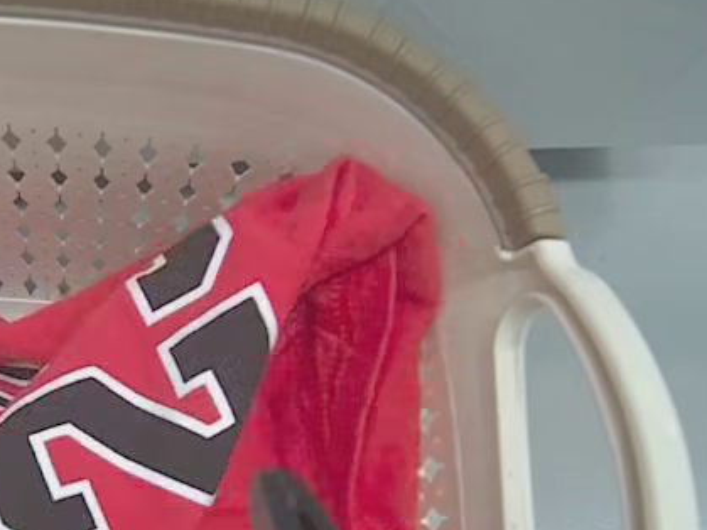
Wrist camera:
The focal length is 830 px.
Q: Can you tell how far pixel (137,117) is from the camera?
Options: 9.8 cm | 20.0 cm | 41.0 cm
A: 20.0 cm
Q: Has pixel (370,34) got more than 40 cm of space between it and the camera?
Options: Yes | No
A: No
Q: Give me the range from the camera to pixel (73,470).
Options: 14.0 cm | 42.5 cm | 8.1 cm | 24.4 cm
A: 14.0 cm
